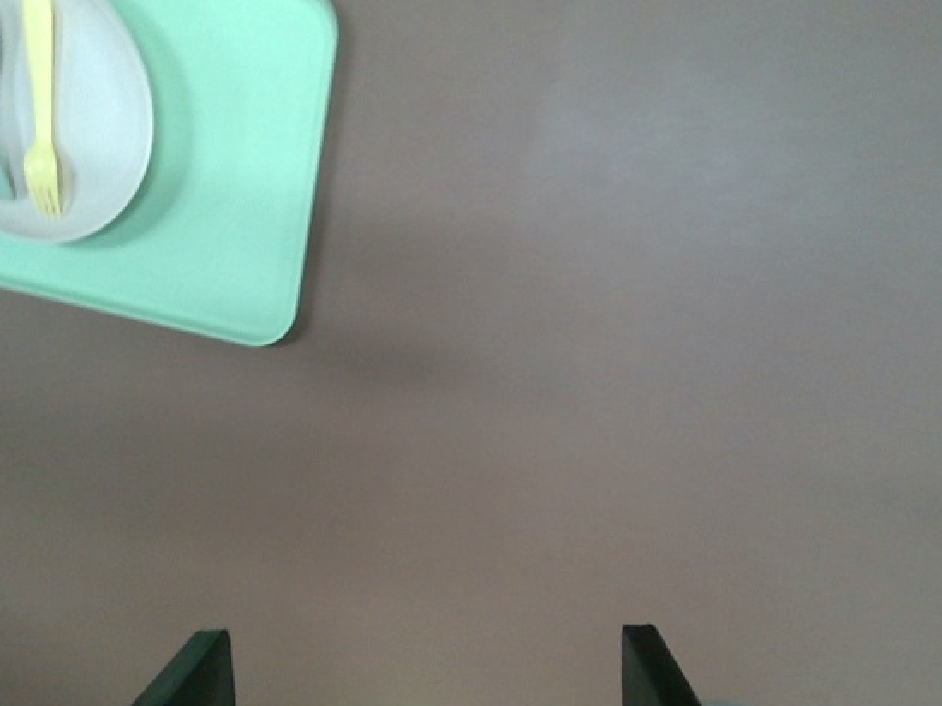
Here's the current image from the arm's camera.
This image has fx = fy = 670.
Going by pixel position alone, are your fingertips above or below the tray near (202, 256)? Below
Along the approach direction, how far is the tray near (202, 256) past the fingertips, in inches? About 14.8 in
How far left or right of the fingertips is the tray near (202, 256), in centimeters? Left: 19.8 cm
